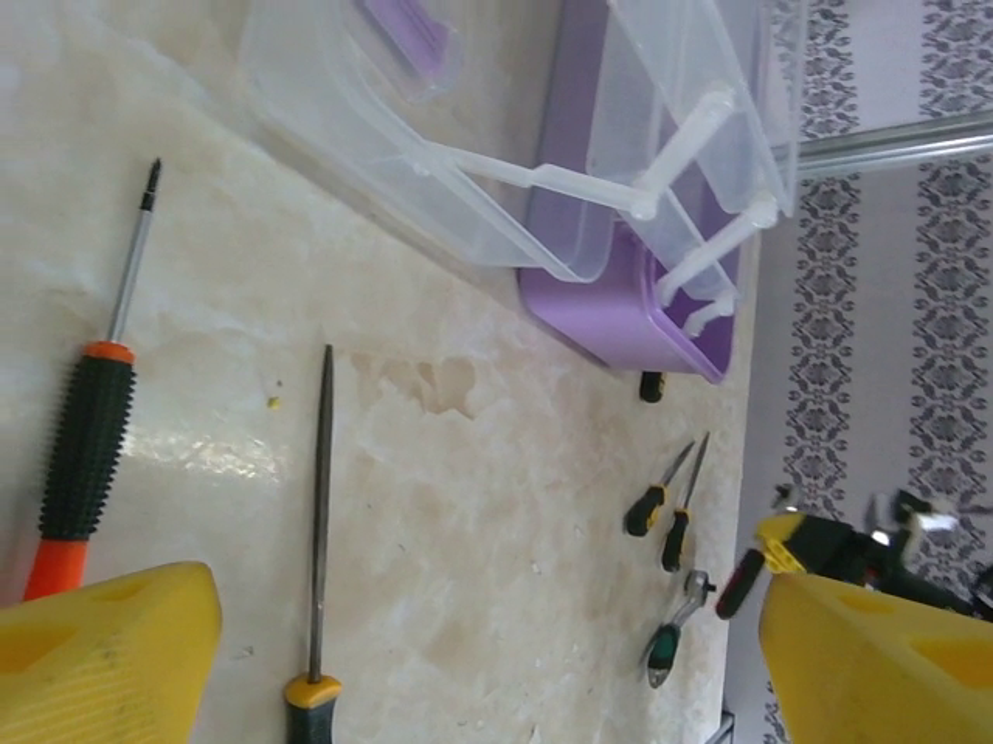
range to the long thin-shafted yellow-and-black-handled screwdriver seen at (312, 693) from gripper tips ... 13.7 cm
the orange-and-black screwdriver seen at (101, 386) vert. offset from the tool axis, wrist cam ... Up: 0.7 cm
the orange-and-black screwdriver seen at (101, 386) lateral position vs fingertips ... Left: 9.2 cm
fingertip approach distance the orange-and-black screwdriver seen at (101, 386) ... 5.7 cm
